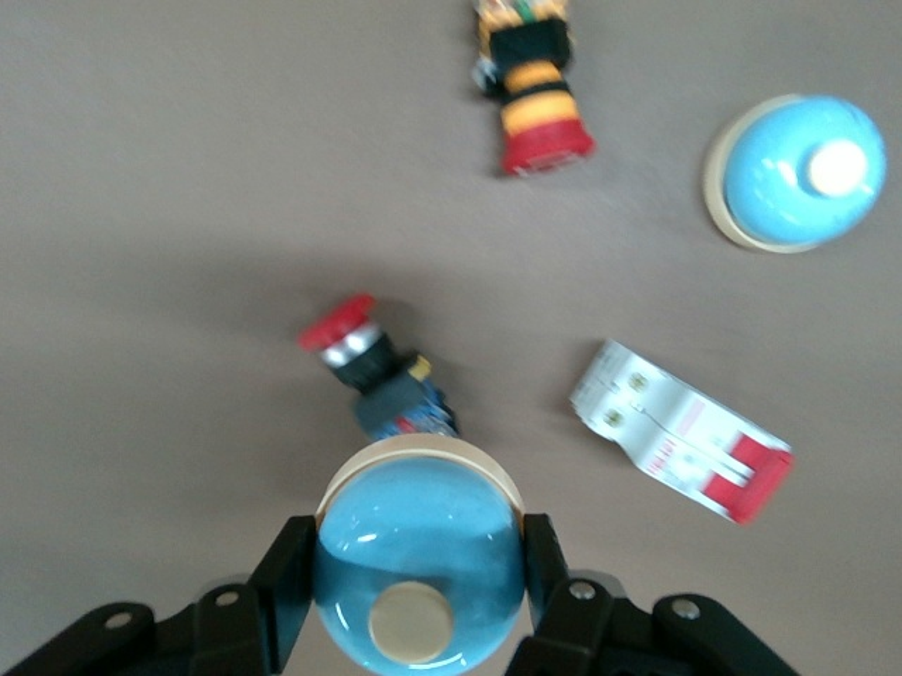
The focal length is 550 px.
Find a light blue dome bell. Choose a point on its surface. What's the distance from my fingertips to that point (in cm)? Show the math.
Where the fingertips would meet: pixel (418, 538), depth ≈ 16.4 cm
Light blue dome bell: pixel (797, 168), depth ≈ 20.9 cm
Ahead = object depth - fingertip depth = 20.9 - 16.4 = 4.5 cm
Right of the fingertips ≈ 14.3 cm
Down from the fingertips ≈ -12.6 cm
Total distance = √(ahead² + right² + down²) = √(4.5² + 14.3² + (-12.6)²) = 19.6 cm
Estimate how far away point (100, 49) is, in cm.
23.6
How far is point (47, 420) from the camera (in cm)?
26.8
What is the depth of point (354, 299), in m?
0.25
